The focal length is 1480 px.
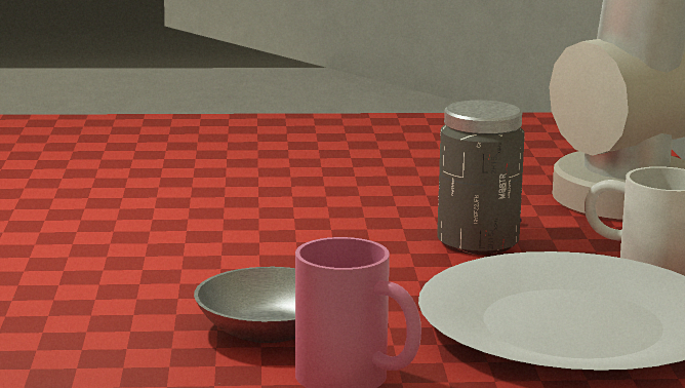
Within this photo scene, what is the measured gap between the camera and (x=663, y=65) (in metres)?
1.383

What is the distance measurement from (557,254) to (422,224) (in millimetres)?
168

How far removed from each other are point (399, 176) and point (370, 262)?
47.8 cm

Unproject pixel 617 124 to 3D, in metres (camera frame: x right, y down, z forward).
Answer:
(0.257, -0.064, 1.374)

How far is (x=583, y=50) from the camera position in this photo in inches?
54.96

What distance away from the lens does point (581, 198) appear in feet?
4.643

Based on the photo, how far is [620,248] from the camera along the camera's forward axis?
130.3 centimetres

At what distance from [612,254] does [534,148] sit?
0.342 m

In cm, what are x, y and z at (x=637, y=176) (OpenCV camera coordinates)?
(26.1, -1.6, 130.4)

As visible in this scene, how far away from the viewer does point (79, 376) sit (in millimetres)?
1064

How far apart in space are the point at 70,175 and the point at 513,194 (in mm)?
489

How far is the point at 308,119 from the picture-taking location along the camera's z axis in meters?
1.752

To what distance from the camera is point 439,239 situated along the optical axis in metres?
1.333

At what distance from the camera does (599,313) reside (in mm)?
1176

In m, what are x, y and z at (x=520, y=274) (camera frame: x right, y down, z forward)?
(0.149, 0.068, 1.238)

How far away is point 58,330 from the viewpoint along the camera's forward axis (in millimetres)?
1144

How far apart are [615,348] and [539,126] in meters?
0.653
